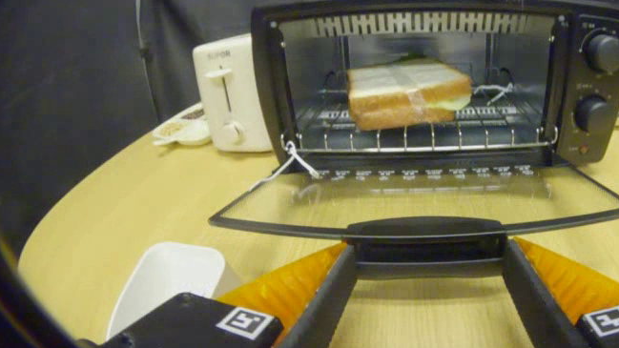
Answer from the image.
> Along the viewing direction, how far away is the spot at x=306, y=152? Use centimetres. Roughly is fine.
31 cm.
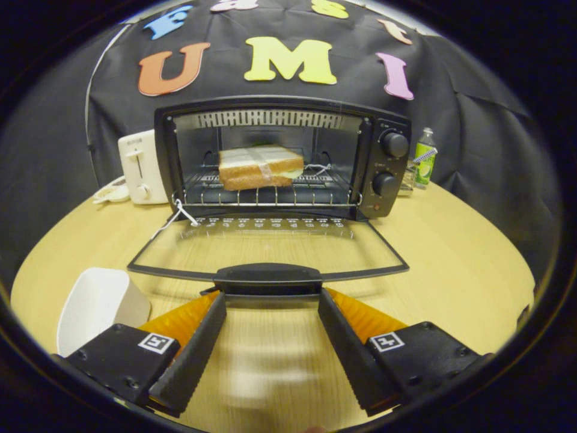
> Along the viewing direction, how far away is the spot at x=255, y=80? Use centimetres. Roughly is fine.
50 cm.
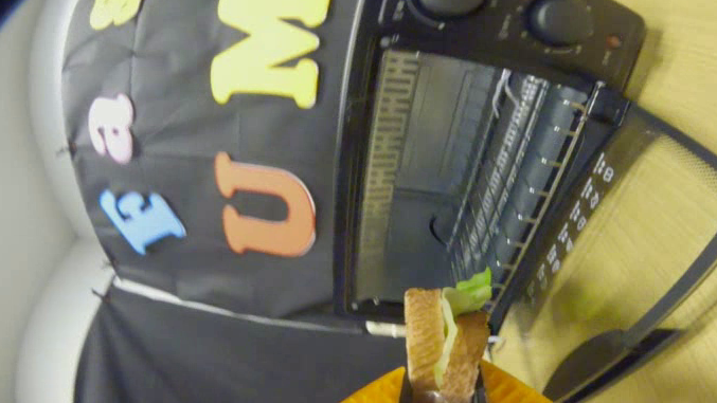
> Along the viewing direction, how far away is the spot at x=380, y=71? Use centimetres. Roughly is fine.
19 cm.
